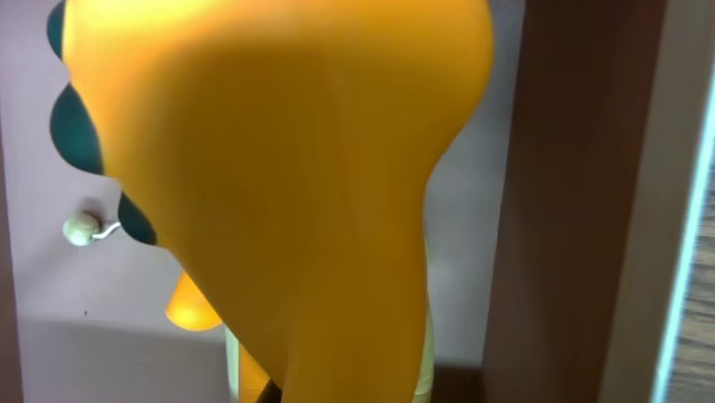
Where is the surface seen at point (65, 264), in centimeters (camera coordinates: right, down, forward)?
(-11.6, 2.5, 16.8)

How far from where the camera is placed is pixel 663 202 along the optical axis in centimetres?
7.0

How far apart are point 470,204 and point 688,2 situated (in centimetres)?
9.5

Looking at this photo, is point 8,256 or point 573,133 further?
point 8,256

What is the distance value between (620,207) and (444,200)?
3.06 inches

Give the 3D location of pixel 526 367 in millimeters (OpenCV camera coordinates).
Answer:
(45, 44, 121)

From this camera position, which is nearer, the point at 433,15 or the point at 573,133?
the point at 433,15

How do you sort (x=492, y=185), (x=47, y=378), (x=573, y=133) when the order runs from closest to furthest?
(x=573, y=133) < (x=492, y=185) < (x=47, y=378)

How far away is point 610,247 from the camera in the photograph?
3.29 inches

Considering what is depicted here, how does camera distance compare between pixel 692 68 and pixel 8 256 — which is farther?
pixel 8 256

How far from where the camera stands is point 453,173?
0.16 meters

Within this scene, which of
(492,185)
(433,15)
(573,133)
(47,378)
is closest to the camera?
(433,15)

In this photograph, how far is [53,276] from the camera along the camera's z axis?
0.555ft

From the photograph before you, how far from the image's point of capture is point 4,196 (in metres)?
0.16

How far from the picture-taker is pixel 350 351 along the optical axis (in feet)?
0.20

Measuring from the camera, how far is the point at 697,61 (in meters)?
0.07

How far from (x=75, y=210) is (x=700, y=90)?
0.612ft

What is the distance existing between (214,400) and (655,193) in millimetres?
167

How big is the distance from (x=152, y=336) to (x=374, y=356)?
0.14 metres

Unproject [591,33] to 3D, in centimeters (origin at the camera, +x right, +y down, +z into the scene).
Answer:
(4.9, -3.5, 9.8)

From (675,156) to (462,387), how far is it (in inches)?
4.92

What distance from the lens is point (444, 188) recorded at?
0.16 meters

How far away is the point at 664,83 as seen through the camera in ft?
0.23
